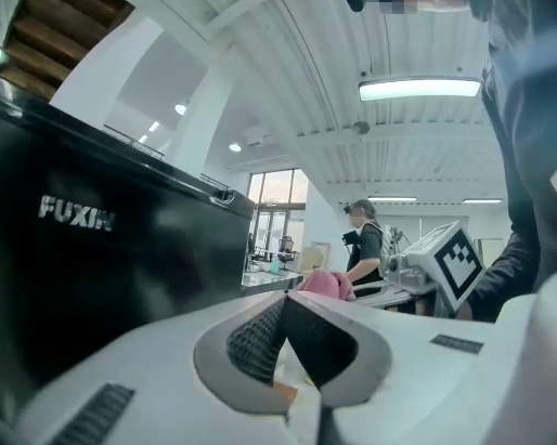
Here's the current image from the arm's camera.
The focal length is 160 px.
Operator: Figure out the depth difference between pixel (287, 143) and the closer pixel (403, 105)
Report lengths in feet.
Robot: 3.1 feet more distance.
Operator: Figure out the depth difference between pixel (342, 139) and the closer pixel (196, 156)
Report lengths in feet.
Robot: 3.6 feet more distance.
Operator: Figure out the depth difference between pixel (347, 169) and the closer pixel (315, 99)
Report lengths in feet.
Robot: 5.2 feet more distance.
Operator: If you stretched a string from pixel (403, 105) straight to pixel (342, 139), how long would it be (feet)?
Robot: Looks like 3.1 feet.
Operator: Could you tell me how far apart pixel (287, 143) and pixel (347, 169) really are (feet)?
Robot: The distance is about 5.4 feet.
Operator: Estimate the real-world distance between pixel (315, 99) and pixel (196, 156). Report lengths in feet.
Robot: approx 5.4 feet
Operator: Depth of pixel (259, 81) from the viewer (feet)?
Robot: Its depth is about 4.8 feet.
